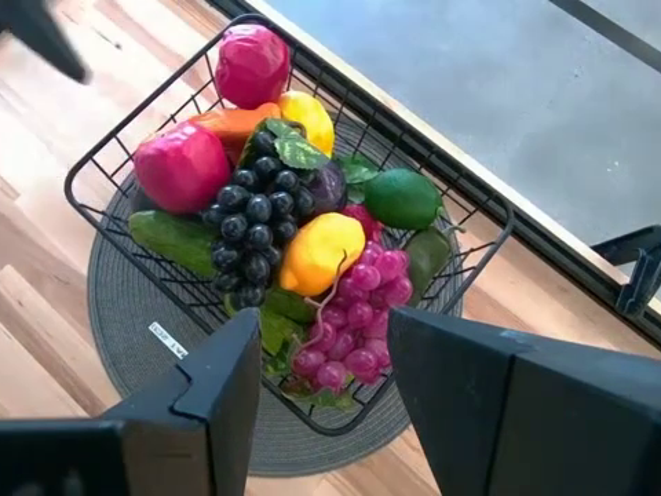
Q1. Suppose you drive the end effector forward by 60cm. Would you still come up short of the cucumber?
A1. no

Q2. In the end effector's frame, what displacement reaches the round grey disc?
A2. left 15.9cm; down 18.5cm; forward 26.9cm

Q3. Along the tool's pointing axis, how far past the tip is the lemon?
A3. 19.3cm

Q4. How far laterally do the gripper fingers have to travel to be aligned with the cucumber?
A4. left 9.5cm

Q5. how far left-right is the green fruit relative to the hand
A5. right 8.3cm

Q6. How much reach is still needed along the approach axis to get level with the green fruit?
A6. 24.9cm

